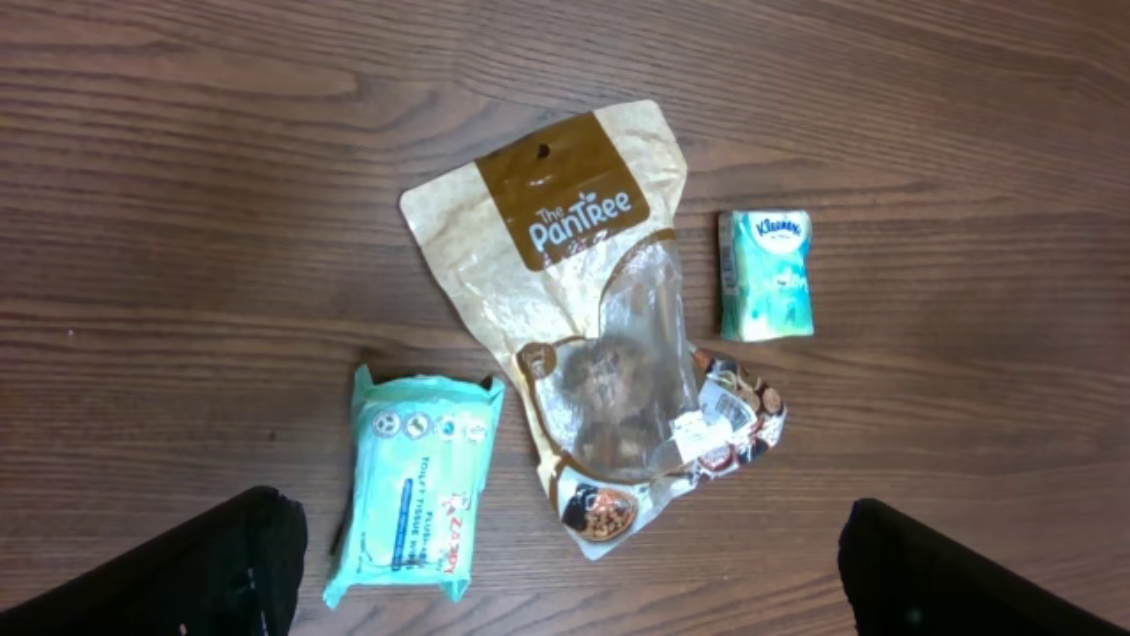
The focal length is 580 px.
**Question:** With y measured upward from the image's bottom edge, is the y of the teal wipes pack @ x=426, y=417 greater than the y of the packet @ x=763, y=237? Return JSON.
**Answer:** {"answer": "no"}

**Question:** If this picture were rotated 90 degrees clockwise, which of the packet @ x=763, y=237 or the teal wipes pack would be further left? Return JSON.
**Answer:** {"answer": "the teal wipes pack"}

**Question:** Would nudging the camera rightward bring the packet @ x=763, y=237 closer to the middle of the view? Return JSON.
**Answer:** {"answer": "yes"}

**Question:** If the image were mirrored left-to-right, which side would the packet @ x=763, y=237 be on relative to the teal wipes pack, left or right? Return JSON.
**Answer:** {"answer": "left"}

